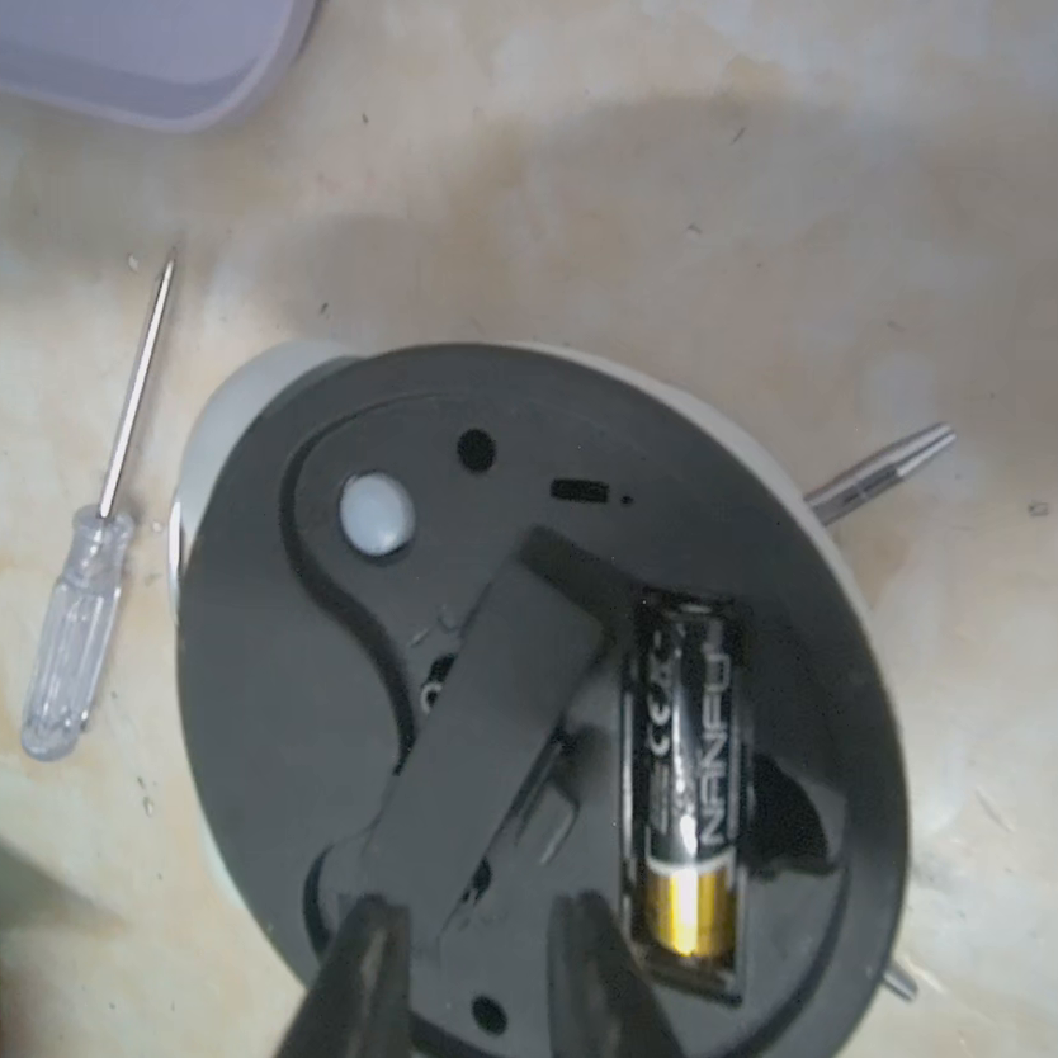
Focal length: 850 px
(1) Please tell me how long the battery is. A rough figure will do.
Solution: 0.05 m
(2) How far back from the lens is the battery? A rough figure will do.
Solution: 0.11 m
(3) camera to the alarm distance pls
A rough figure will do.
Solution: 0.14 m
(4) How far is it from the battery seen at (689, 770) over to the alarm seen at (272, 731)? A rough figure will do.
Solution: 0.07 m
(5) how wide is the battery, more than 0.04 m? True or false?
Solution: false
